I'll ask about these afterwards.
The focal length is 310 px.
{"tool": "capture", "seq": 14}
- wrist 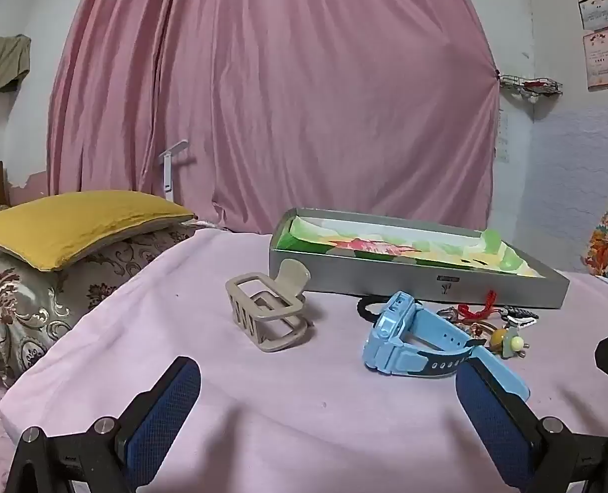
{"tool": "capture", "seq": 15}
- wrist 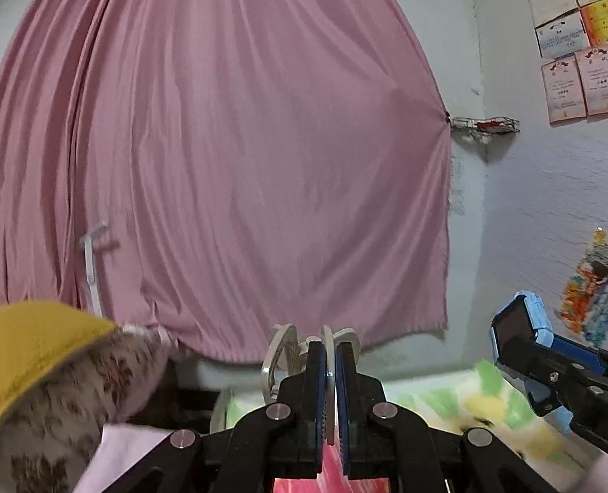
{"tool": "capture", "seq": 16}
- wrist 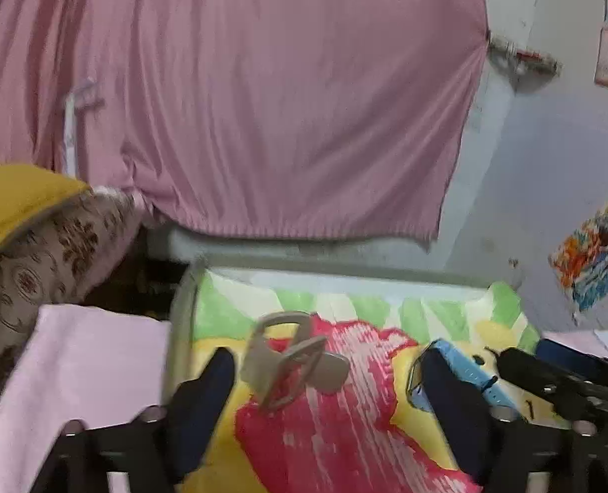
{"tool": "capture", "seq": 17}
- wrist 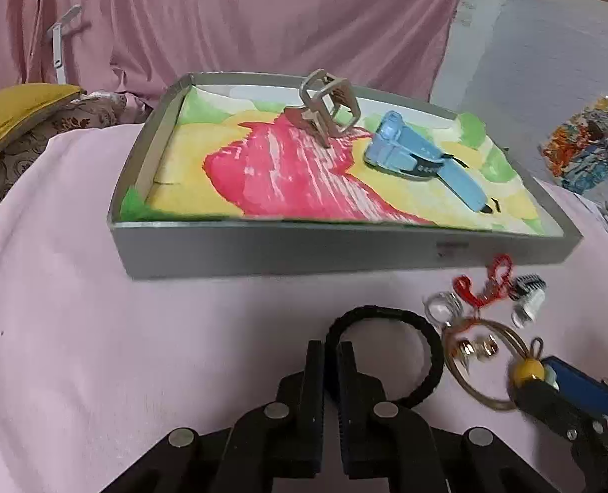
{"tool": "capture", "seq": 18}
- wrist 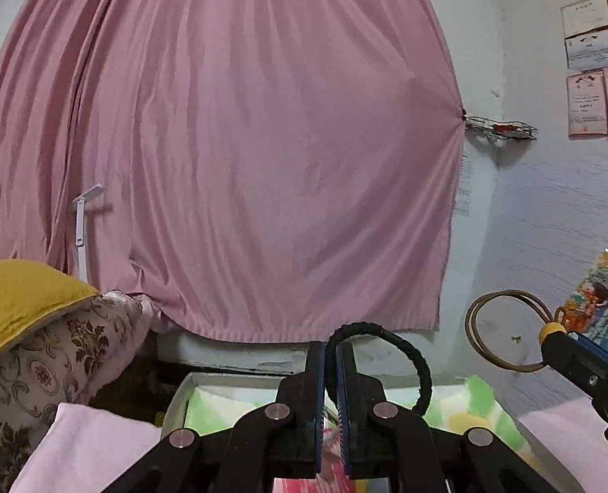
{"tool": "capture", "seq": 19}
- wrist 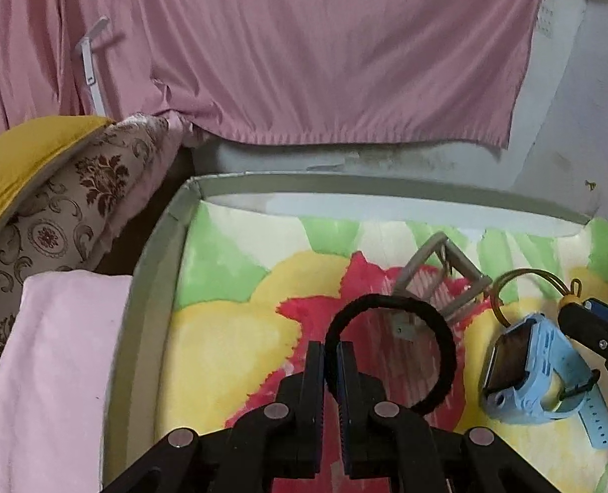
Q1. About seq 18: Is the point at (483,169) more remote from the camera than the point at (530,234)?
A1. Yes

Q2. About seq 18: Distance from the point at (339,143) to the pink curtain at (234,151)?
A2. Just about 389 millimeters.

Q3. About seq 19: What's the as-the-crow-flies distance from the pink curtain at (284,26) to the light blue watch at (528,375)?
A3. Roughly 1034 millimeters in a straight line.

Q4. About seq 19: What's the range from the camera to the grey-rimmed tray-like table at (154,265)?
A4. That's 142 millimeters.

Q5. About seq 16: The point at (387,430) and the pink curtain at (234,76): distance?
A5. Just about 1086 millimeters.

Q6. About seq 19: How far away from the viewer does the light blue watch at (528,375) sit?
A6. Close to 94 millimeters.

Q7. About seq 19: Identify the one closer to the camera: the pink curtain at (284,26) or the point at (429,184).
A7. The point at (429,184), by the look of it.

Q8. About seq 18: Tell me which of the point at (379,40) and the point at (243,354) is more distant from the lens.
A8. The farther one is the point at (243,354).

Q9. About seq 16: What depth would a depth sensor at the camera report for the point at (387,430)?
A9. Roughly 173 millimeters from the viewpoint.

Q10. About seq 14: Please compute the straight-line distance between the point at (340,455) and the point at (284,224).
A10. Somewhere around 331 millimeters.

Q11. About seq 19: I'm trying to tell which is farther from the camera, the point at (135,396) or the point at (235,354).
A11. The point at (235,354) is farther.

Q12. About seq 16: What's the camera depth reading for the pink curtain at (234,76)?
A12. It's about 932 millimeters away.

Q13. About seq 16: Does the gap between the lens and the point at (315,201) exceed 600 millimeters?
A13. Yes

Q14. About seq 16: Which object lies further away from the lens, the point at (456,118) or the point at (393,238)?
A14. The farther one is the point at (393,238).

